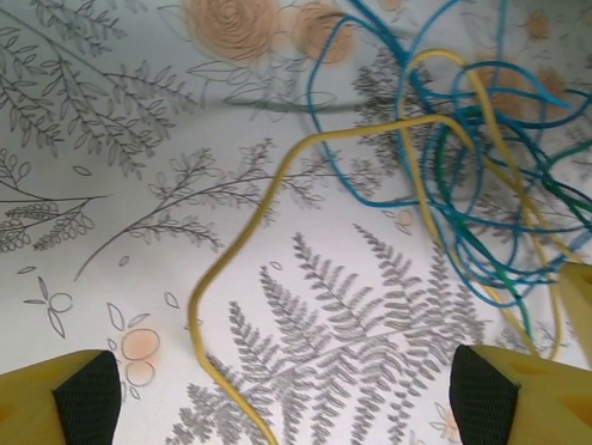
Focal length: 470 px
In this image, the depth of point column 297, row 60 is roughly 191 mm.
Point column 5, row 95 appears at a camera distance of 143 mm.
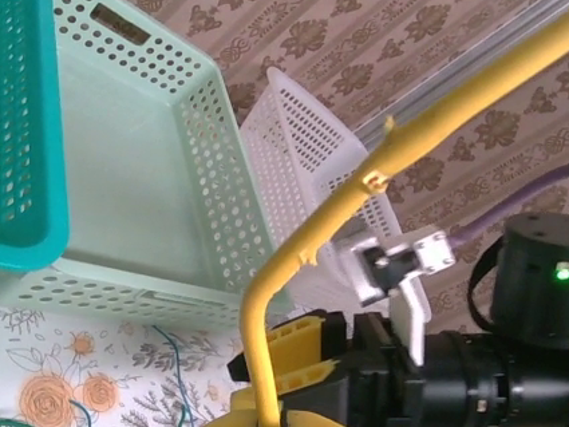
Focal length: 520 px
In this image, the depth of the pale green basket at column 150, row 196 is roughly 535 mm.
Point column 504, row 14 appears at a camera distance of 836 mm.
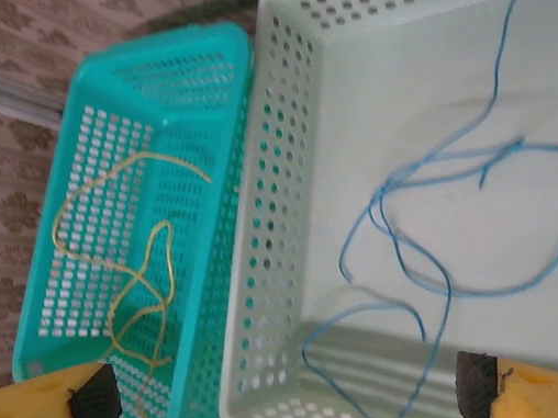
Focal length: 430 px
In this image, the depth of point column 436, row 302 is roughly 296 mm.
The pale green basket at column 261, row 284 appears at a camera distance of 323 mm.
